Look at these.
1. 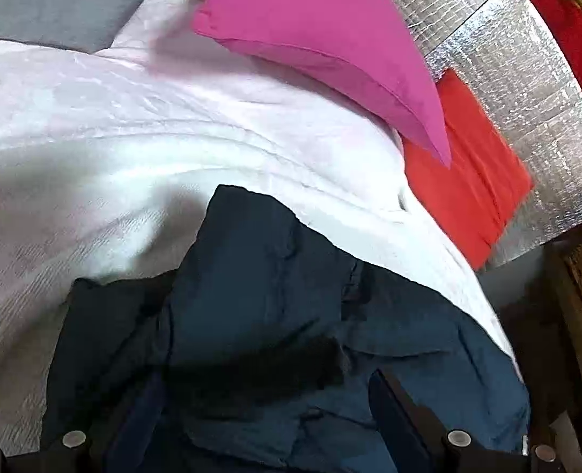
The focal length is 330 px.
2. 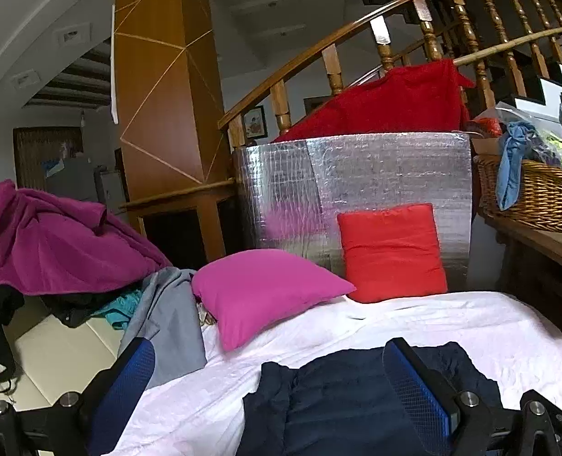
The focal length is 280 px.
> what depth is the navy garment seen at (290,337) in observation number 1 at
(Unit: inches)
5.6 inches
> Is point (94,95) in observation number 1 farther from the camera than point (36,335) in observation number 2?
no
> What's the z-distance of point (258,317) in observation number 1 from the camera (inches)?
5.3 inches
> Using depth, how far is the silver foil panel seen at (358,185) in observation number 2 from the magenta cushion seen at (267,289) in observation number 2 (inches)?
25.1 inches
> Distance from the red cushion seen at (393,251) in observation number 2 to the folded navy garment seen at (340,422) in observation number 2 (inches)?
29.8 inches
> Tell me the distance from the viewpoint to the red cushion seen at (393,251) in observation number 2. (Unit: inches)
39.8 inches
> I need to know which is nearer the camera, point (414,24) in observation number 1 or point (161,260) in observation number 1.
point (161,260) in observation number 1
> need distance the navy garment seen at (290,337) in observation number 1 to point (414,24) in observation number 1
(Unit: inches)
34.2 inches
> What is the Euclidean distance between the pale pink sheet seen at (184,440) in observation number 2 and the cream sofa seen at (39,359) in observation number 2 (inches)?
16.5 inches
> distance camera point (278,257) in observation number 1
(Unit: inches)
6.0 inches
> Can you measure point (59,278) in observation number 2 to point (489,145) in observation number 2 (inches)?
52.4 inches
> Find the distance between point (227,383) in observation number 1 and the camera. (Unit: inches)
4.7 inches
